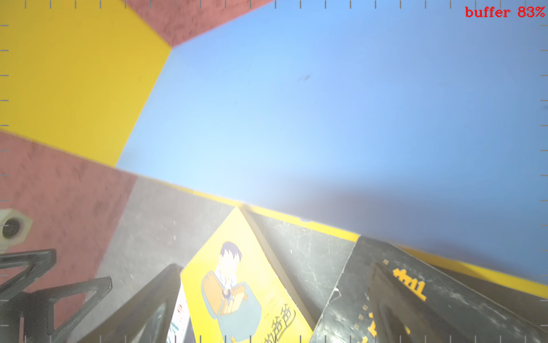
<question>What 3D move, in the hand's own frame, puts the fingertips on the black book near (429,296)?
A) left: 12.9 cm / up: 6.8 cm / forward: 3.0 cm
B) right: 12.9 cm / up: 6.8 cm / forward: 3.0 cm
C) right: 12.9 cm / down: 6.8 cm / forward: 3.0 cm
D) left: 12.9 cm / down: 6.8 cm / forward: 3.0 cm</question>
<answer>C)</answer>
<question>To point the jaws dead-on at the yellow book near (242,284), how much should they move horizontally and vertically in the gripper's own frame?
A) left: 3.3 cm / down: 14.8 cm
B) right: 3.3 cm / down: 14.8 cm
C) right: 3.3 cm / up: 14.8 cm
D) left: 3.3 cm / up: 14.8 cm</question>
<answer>A)</answer>
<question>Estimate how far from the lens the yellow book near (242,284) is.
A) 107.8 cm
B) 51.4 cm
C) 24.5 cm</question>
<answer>C)</answer>
